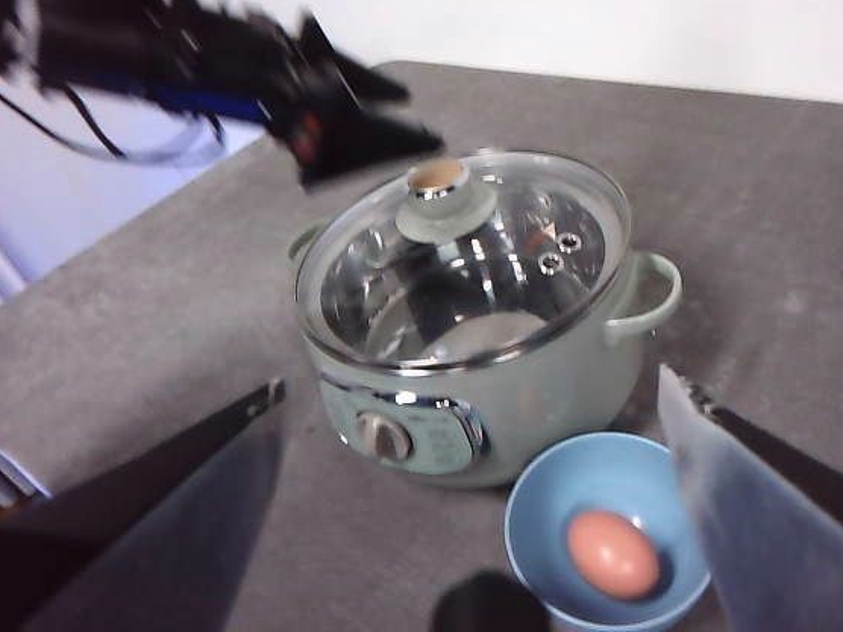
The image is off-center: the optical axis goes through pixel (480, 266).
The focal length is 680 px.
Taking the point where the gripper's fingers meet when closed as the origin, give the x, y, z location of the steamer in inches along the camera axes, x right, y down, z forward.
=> (1.5, 1.9, 10.8)
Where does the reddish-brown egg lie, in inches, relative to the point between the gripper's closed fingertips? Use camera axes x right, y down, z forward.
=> (3.0, 5.4, 10.1)
